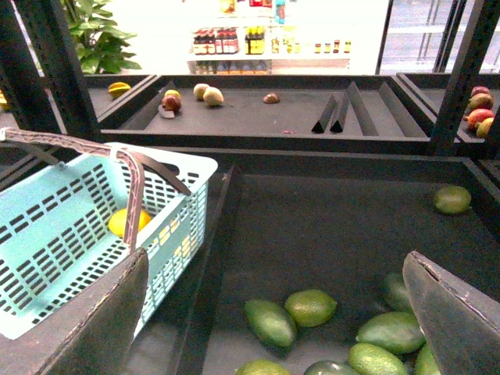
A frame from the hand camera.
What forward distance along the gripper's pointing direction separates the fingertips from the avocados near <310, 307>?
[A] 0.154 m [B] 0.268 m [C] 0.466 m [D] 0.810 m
[B]

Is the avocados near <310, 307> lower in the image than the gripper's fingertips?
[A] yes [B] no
[A]

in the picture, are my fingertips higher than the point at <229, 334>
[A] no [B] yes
[B]

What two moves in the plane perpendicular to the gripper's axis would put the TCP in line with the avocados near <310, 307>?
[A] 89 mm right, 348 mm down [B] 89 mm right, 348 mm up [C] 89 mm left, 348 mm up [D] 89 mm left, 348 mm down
[A]

